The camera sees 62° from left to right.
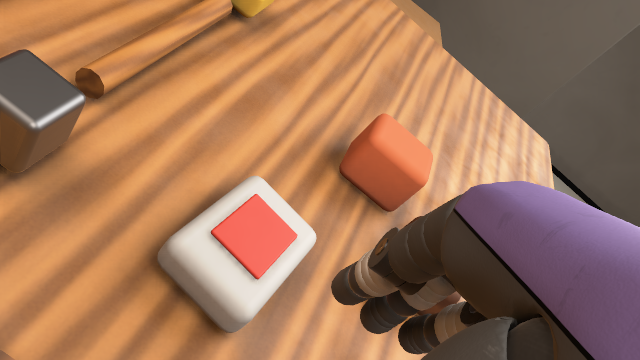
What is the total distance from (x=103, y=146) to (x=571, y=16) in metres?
1.931

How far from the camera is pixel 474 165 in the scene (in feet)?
1.967

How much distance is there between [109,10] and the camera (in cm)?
38.1

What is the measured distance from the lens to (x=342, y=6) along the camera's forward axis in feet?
2.119

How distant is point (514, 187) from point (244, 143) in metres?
0.284

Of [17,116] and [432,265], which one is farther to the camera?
[17,116]

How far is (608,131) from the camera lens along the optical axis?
9.436ft

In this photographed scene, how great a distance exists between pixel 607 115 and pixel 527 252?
3.146 metres

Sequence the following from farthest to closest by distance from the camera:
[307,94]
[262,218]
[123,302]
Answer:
[307,94] > [262,218] > [123,302]

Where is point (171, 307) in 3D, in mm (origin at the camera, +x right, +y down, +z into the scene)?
(-76, 65, 271)

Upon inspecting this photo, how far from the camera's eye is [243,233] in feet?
0.952

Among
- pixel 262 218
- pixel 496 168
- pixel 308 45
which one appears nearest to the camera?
pixel 262 218

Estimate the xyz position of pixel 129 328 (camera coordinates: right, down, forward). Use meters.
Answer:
(-0.090, 0.070, 0.251)

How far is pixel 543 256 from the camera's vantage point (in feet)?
0.283

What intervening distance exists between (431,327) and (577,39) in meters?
1.992

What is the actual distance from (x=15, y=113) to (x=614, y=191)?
3.353 m

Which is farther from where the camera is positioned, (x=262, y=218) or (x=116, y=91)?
(x=116, y=91)

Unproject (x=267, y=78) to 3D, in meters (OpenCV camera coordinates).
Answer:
(-0.045, -0.086, 0.451)

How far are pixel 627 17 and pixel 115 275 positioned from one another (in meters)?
2.019

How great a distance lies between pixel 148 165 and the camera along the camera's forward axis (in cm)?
31.7

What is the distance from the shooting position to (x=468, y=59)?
2.040 m

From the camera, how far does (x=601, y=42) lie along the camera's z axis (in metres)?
1.874

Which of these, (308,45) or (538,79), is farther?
(538,79)
